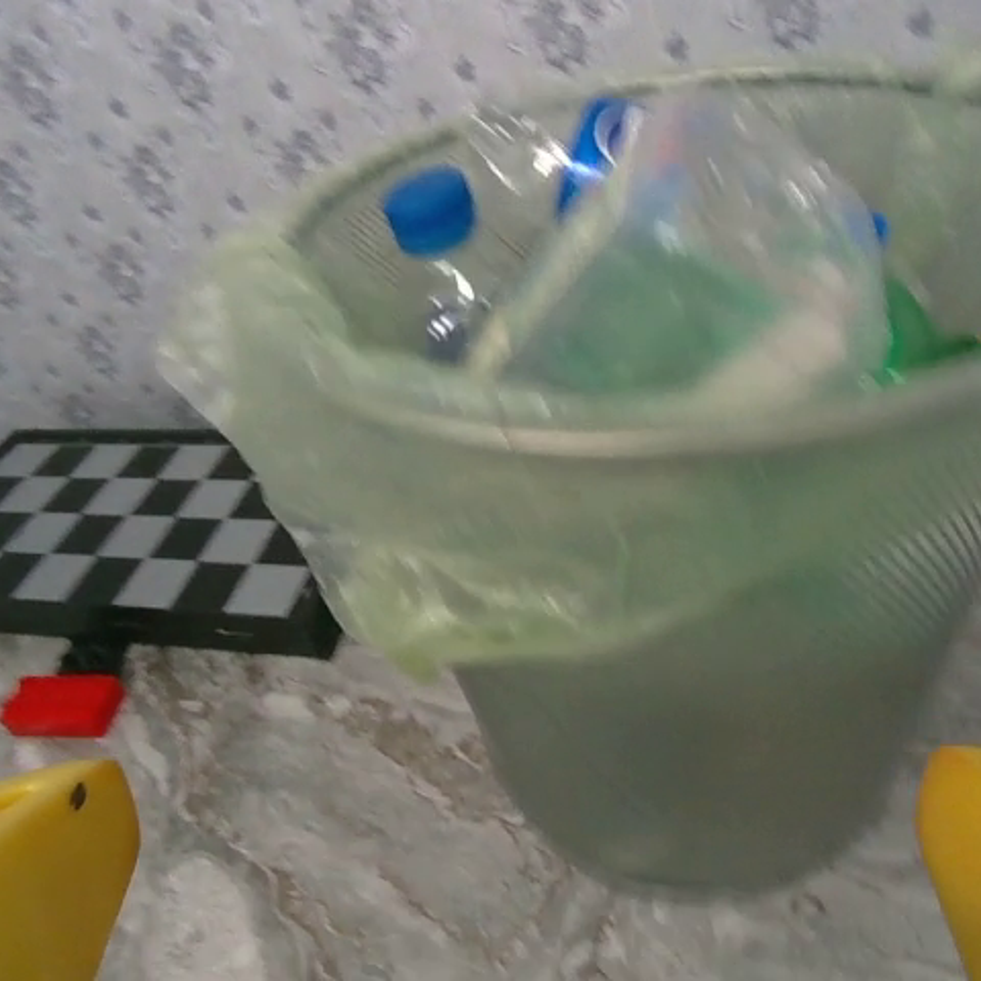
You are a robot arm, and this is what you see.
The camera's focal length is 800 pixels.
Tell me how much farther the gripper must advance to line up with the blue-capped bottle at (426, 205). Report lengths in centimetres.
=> 23.2 cm
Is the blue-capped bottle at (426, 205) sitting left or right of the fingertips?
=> left
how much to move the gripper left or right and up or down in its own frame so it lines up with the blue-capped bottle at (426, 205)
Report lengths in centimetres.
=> 3.3 cm left and 4.3 cm up
